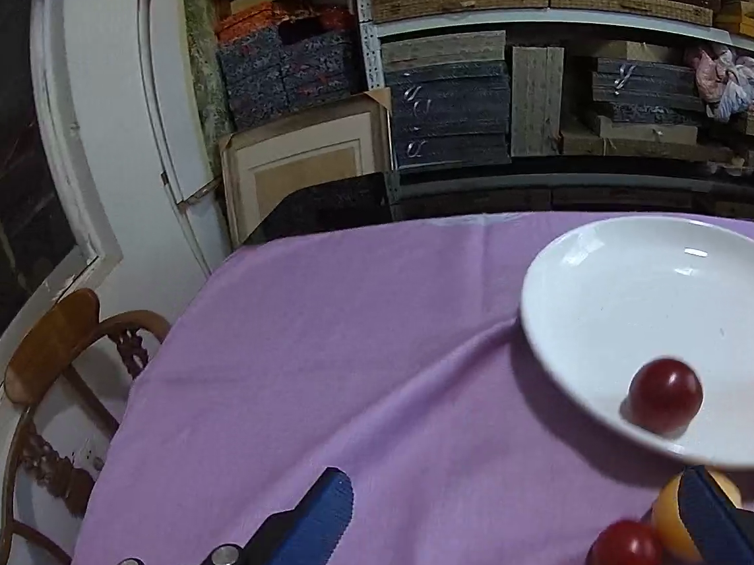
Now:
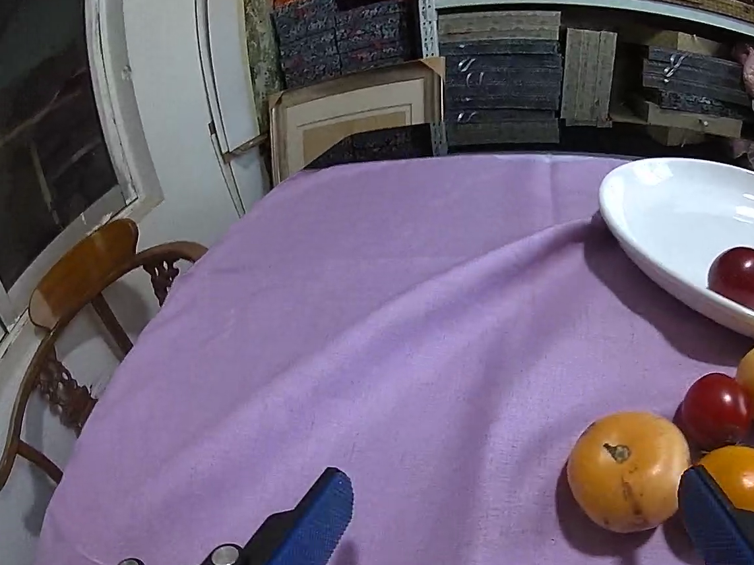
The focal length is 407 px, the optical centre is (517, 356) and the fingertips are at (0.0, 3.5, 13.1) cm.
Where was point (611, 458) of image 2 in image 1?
out of view
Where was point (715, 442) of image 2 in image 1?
out of view
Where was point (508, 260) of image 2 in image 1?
[430, 384]
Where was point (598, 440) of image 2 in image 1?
out of view
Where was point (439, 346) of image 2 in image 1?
[367, 488]
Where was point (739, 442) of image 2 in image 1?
out of view
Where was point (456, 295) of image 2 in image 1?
[379, 436]
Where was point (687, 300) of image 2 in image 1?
[607, 425]
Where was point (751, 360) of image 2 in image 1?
[664, 501]
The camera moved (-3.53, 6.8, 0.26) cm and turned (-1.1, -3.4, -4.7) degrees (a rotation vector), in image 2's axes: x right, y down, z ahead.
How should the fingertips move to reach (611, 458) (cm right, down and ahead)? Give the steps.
In image 1: out of view, so can't triangulate
Estimated depth ≈ 13.0 cm
Right of the camera ≈ 3.1 cm
Down from the camera ≈ 3.4 cm
Offset = (right, down, depth) - fingertips = (3.1, 3.4, 13.0) - (0.0, 3.5, 13.1) = (3.1, -0.1, -0.1) cm
Would the fingertips close on that exact spot? maybe
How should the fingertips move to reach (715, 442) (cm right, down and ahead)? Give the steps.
In image 1: out of view, so can't triangulate
Estimated depth ≈ 15.2 cm
Right of the camera ≈ 8.2 cm
Down from the camera ≈ 3.5 cm
Offset = (right, down, depth) - fingertips = (8.2, 3.5, 15.2) - (0.0, 3.5, 13.1) = (8.2, 0.0, 2.1) cm
Would the fingertips close on that exact spot? no
